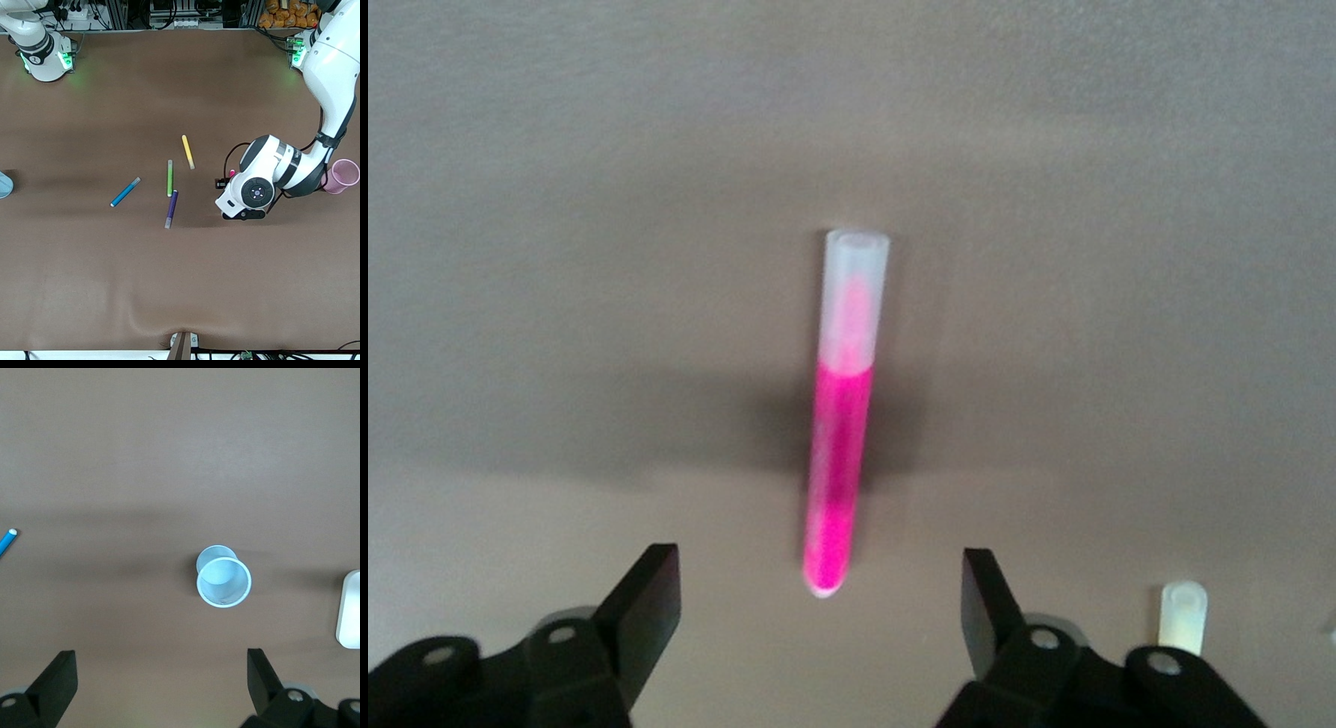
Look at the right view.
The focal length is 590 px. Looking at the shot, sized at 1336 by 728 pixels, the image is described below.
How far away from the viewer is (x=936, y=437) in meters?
0.187

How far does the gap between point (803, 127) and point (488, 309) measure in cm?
10.2

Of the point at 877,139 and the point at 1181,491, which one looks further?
the point at 1181,491

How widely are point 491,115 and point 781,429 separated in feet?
0.363

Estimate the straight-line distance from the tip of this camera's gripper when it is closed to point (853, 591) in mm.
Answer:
71

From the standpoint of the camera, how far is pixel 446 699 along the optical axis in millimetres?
96

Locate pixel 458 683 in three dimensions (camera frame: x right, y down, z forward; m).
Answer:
(-0.067, 0.053, 0.099)

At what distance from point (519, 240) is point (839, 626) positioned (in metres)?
0.186

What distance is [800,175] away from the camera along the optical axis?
0.466 ft

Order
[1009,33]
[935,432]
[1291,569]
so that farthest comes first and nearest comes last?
[1291,569] → [935,432] → [1009,33]

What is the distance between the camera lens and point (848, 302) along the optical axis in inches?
5.97

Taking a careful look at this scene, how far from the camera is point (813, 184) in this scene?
14.3 cm

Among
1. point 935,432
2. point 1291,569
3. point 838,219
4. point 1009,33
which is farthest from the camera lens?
point 1291,569

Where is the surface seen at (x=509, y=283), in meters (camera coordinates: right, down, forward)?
(-0.094, -0.024, 0.158)

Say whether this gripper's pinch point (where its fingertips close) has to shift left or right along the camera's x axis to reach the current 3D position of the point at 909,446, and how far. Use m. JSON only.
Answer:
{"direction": "right", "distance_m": 0.027}

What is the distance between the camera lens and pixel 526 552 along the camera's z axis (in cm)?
21.9

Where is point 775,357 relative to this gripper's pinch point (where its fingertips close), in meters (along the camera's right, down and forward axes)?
(-0.013, -0.066, 0.007)

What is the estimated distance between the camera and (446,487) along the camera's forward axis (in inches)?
7.94

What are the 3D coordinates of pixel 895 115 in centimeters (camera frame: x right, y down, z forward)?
(0.9, -5.9, 13.4)

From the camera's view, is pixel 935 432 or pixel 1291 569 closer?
pixel 935 432

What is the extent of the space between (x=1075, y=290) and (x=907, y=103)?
66 millimetres

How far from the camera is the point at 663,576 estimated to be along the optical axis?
145mm

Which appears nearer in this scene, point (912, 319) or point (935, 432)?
point (912, 319)

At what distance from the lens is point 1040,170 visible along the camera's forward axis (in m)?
0.141

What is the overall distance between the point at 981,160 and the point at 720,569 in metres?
0.172

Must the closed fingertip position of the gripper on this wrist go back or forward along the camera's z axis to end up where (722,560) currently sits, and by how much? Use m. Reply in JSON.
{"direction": "forward", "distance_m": 0.056}

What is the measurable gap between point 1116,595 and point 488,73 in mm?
260
